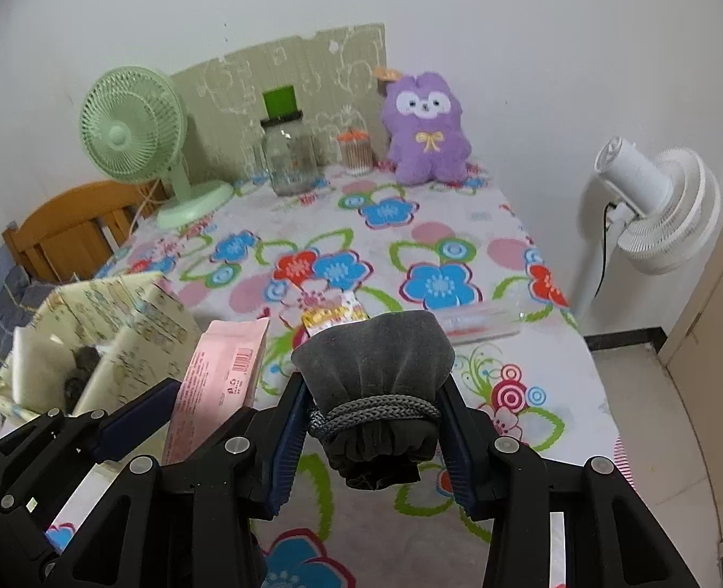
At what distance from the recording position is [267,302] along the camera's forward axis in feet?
1.11

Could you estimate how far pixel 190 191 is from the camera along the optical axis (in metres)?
0.58

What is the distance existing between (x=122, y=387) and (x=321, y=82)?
597mm

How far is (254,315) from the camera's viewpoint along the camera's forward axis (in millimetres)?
327

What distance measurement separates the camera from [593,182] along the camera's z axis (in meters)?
0.61

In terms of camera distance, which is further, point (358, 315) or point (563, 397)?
point (358, 315)

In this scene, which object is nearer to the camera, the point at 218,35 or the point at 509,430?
the point at 509,430

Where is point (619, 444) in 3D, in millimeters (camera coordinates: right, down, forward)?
(188, 110, 168)

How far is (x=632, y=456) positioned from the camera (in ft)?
2.29

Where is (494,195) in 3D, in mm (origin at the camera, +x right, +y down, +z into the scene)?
(202, -152, 464)

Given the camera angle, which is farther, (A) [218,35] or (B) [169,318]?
(A) [218,35]

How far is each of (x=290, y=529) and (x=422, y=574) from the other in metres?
0.09

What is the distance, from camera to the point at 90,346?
294mm

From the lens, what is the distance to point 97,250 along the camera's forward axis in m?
0.78

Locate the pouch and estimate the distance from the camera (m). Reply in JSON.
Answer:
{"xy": [374, 355], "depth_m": 0.104}

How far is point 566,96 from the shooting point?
49.4 cm

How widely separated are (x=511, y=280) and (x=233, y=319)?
290 millimetres

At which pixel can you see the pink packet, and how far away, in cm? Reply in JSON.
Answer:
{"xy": [218, 375], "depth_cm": 14.5}

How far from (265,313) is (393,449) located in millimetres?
264
